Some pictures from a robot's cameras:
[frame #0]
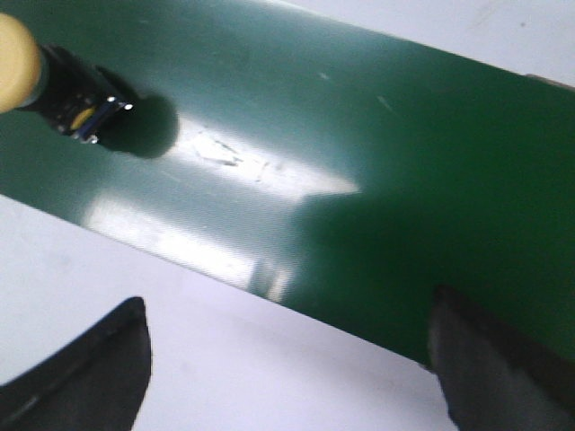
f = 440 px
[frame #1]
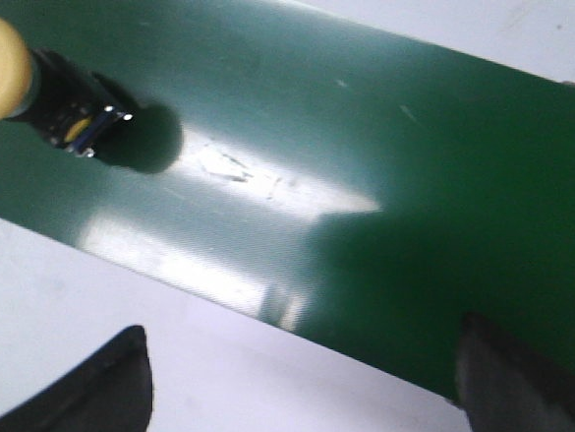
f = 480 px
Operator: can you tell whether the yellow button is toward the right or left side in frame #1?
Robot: left
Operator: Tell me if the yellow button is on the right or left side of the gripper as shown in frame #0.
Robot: left
